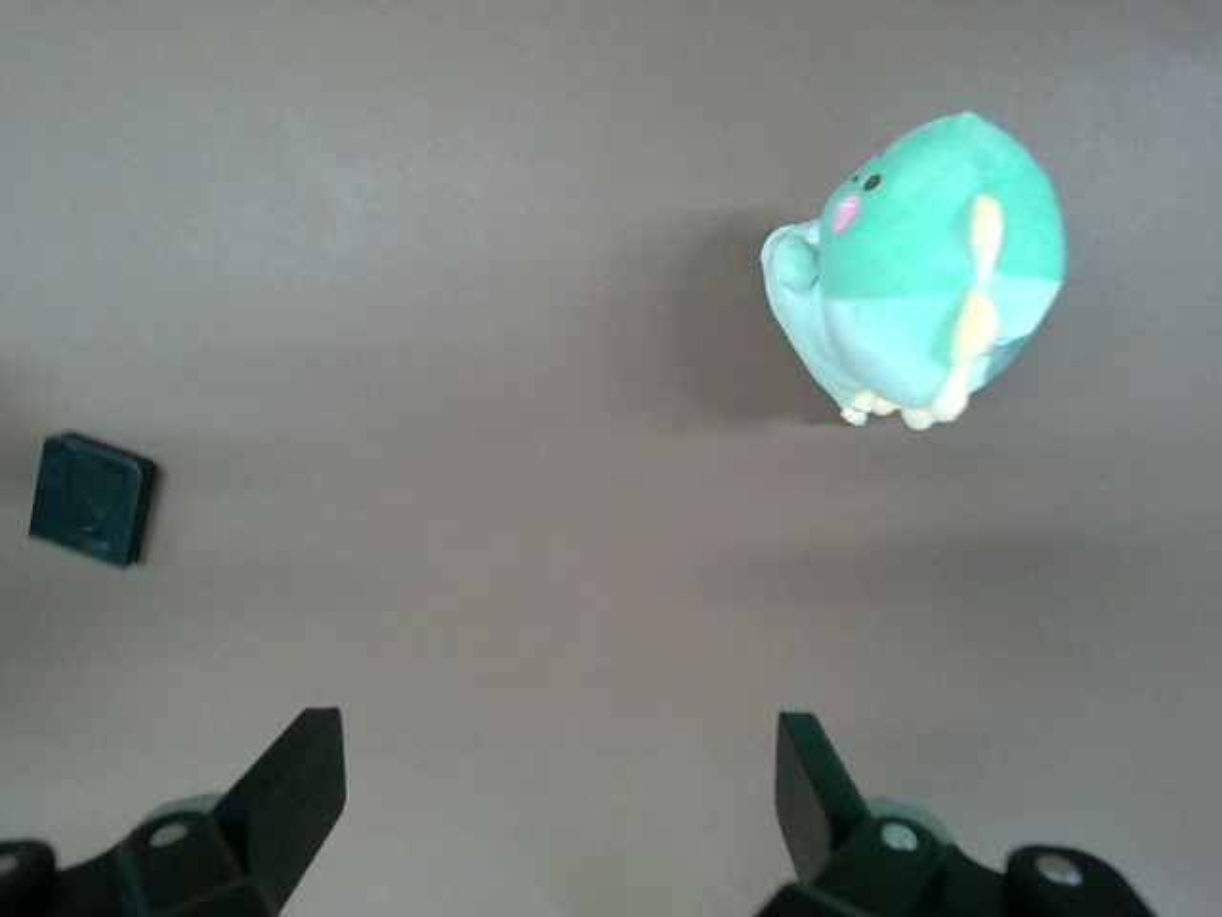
> If the phone slides right in the image, does the sideways gap between it and the plush get smaller?
yes
> If the picture loses rows of pixels from its bottom, does the plush outlast the phone?
yes
> If I poke the left side of the plush, as seen in the image, does it move closer to the phone?
no
> A time-of-flight sensor at the camera times light round trips. Which gives the shorter round trip: the phone or the plush?
the plush
